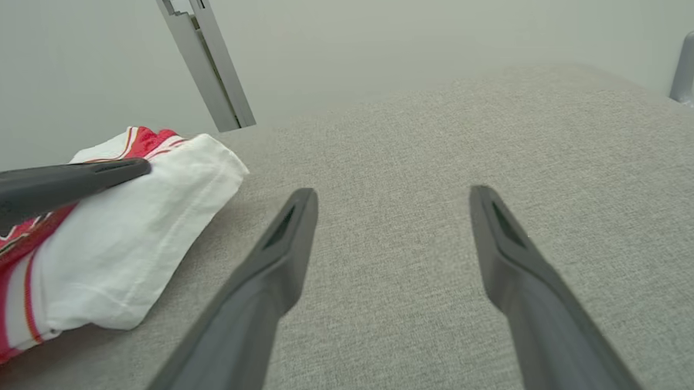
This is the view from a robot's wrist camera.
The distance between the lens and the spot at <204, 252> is 280 millimetres.
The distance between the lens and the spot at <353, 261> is 246 millimetres.
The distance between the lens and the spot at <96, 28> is 645 millimetres.
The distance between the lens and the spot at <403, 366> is 192 millimetres.
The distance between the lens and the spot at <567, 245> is 222 millimetres.
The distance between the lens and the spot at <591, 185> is 256 millimetres.
